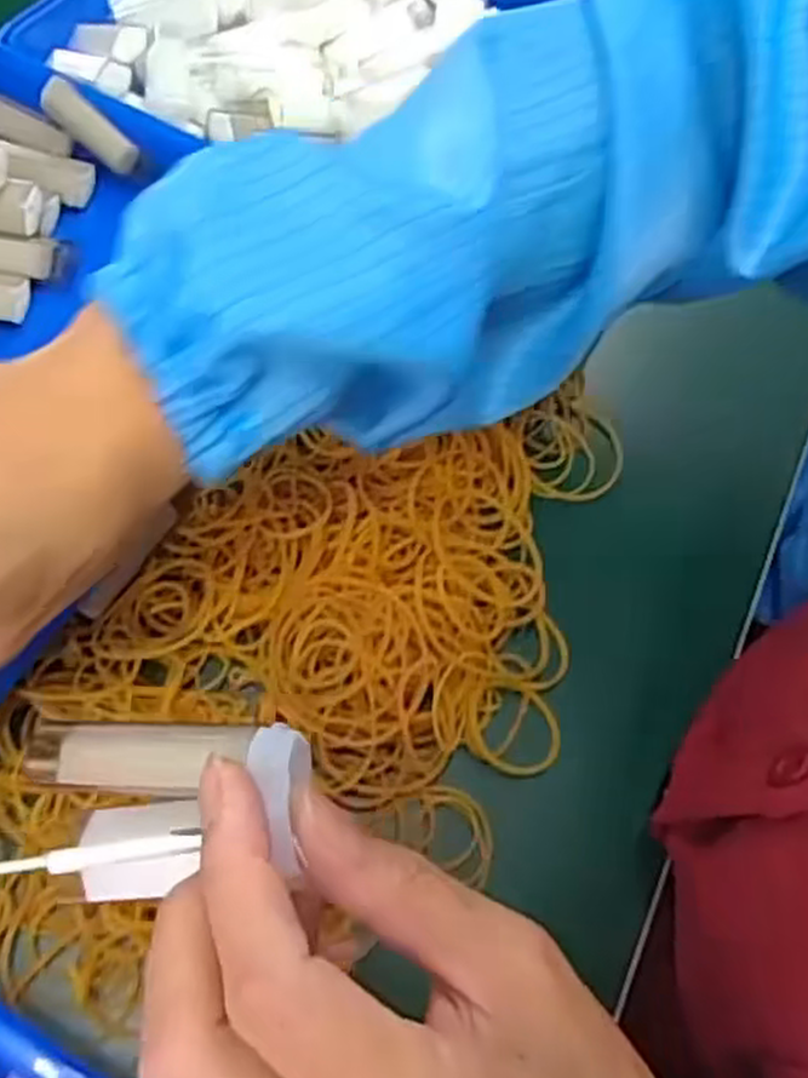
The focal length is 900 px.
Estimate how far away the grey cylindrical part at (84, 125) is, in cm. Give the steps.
Edge pixels: (44, 86), (135, 171)
Actual size: about 5.9 cm
Apparent size = sqrt((135 - 44)^2 + (171 - 86)^2) = 125 px
Distance = focal length * actual size / apparent size = 900 * 5.9 / 125 = 42.5 cm
